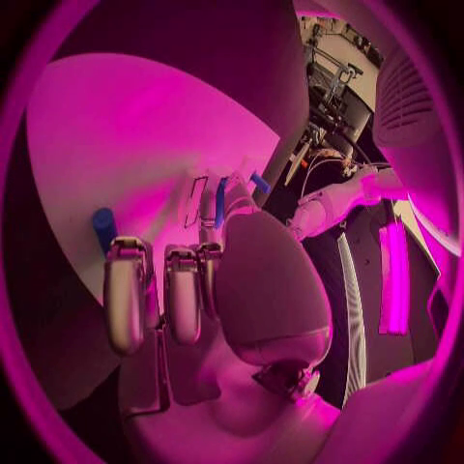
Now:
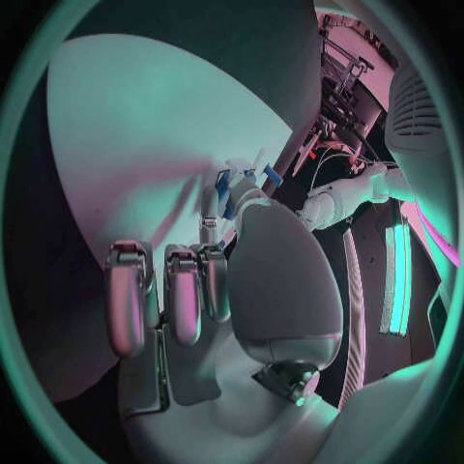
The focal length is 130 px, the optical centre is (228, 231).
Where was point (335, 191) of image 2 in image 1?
[326, 197]
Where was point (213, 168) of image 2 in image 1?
[195, 178]
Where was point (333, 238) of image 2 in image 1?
[327, 244]
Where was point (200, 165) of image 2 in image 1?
[181, 175]
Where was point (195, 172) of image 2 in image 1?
[176, 182]
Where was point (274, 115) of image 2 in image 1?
[258, 123]
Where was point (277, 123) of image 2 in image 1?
[263, 131]
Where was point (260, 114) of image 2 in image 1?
[243, 122]
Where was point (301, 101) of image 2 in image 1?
[287, 108]
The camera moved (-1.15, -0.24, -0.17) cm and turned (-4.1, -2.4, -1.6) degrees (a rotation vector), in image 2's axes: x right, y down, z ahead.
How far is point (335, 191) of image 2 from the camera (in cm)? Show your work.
Same point in image 1: (326, 197)
Lens distortion: too large to triangulate
Depth ≈ 35.1 cm
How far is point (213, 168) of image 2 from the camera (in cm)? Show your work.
Same point in image 1: (195, 178)
Lens distortion: too large to triangulate
Depth ≈ 12.5 cm
